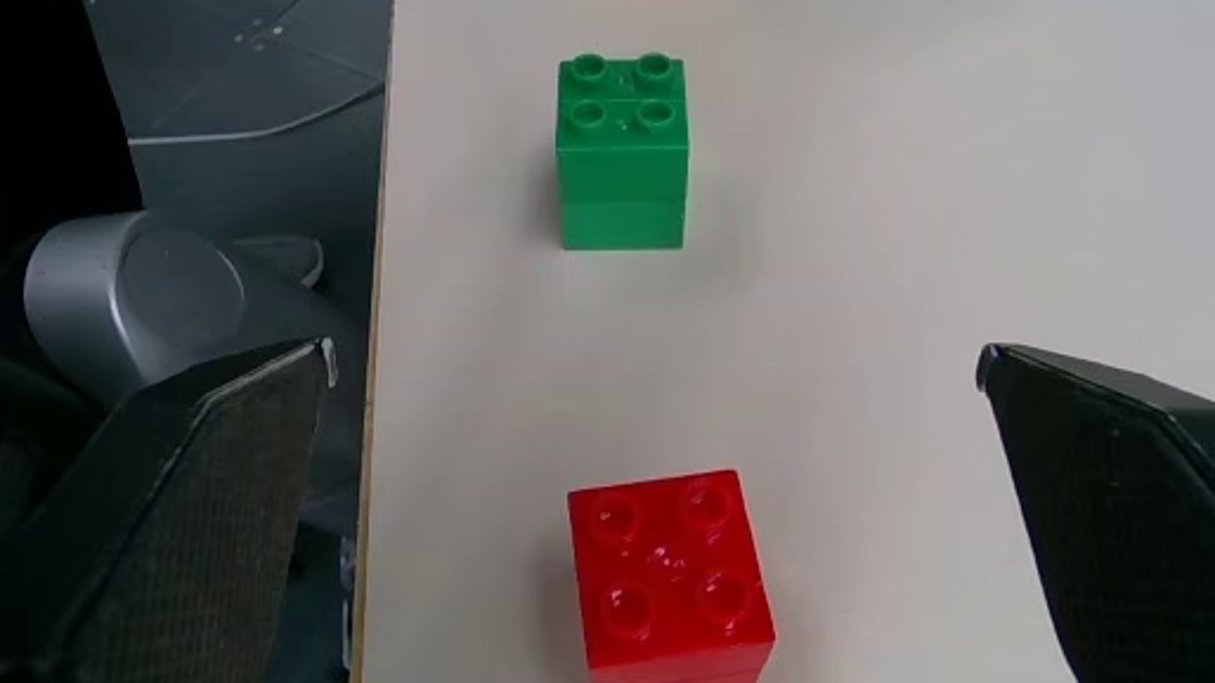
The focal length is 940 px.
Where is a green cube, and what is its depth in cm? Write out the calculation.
Position in the image: (620, 131)
Edge pixels: (622, 60), (622, 246)
Span in pixels = 246 − 60 = 186 px
Actual span ≈ 4.6 cm
Depth = focal length × actual span ÷ span in pixels = 940 × 4.6 ÷ 186 = 23.2 cm
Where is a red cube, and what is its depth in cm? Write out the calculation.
Position in the image: (677, 625)
Edge pixels: (579, 603), (759, 578)
Span in pixels = √((759 − 579)² + (603 − 578)²) = 182 px
Actual span ≈ 3.0 cm
Depth = focal length × actual span ÷ span in pixels = 940 × 3.0 ÷ 182 = 15.5 cm
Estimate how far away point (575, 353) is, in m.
0.229
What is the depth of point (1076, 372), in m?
0.086
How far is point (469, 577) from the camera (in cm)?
19.4
